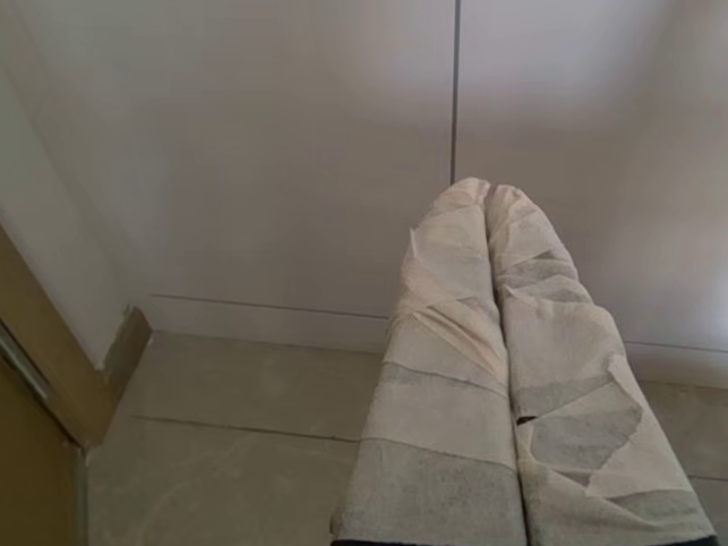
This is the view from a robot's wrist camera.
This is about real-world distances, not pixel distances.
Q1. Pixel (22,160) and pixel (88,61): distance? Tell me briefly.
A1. Best guess: 0.149 m.

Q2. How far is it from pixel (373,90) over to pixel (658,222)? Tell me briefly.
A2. Estimated: 0.373 m.

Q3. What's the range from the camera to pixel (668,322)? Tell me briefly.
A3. Close to 1.009 m.

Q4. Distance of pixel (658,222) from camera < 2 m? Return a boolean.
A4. True

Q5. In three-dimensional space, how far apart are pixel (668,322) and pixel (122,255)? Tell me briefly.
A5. I'd say 0.764 m.

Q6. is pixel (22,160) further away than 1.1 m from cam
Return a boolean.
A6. False

